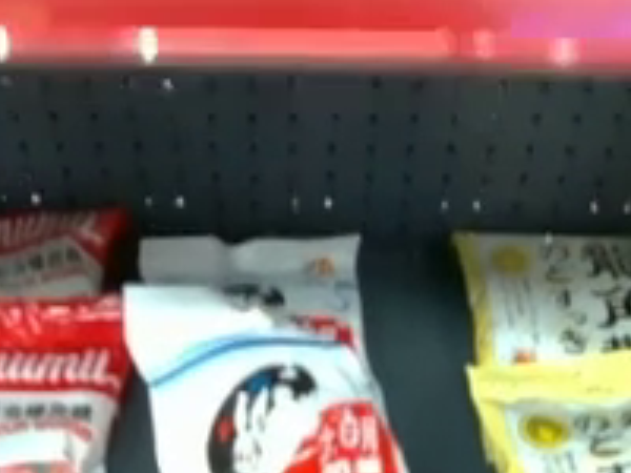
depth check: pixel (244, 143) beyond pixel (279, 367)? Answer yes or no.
Yes
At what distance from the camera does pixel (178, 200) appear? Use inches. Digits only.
26.8
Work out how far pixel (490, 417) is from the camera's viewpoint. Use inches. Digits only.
23.1
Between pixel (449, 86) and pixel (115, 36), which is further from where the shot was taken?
pixel (449, 86)
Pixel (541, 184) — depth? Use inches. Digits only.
26.4
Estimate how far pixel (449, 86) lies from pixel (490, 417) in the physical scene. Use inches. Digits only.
7.6
